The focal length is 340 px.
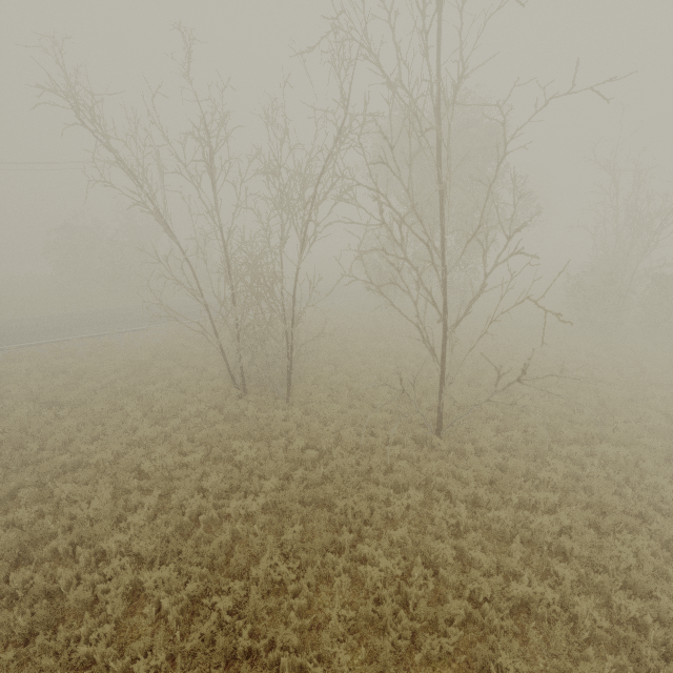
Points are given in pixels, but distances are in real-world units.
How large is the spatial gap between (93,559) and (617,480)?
42.9 ft

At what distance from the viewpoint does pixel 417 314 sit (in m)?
10.5

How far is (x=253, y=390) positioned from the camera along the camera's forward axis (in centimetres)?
1377

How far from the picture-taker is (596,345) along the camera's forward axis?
62.4ft

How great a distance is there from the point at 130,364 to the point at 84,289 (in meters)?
23.1

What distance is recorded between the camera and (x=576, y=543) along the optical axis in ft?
23.9

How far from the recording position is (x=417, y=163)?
19375 millimetres

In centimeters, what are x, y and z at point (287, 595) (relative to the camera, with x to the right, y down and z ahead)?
(-93, 492, 639)

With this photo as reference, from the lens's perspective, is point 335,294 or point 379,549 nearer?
point 379,549

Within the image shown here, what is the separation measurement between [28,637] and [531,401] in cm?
1484

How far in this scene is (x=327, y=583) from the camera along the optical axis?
695 cm

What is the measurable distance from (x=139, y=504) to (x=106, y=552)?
1.48 meters

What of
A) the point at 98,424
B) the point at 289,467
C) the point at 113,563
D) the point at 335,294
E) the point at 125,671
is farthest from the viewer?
the point at 335,294

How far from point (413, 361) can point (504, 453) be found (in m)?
6.46

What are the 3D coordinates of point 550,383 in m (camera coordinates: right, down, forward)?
(8.93, 1.95, 14.04)

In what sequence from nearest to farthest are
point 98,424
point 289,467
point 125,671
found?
point 125,671, point 289,467, point 98,424

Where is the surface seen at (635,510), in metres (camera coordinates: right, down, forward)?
(7.29, 4.24, 8.20)

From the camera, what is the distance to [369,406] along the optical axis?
12.2 meters

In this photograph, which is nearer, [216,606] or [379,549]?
[216,606]

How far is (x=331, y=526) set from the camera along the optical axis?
8.12 meters

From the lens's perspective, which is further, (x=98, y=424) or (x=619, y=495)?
(x=98, y=424)

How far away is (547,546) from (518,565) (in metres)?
1.27

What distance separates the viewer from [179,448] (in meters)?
10.6
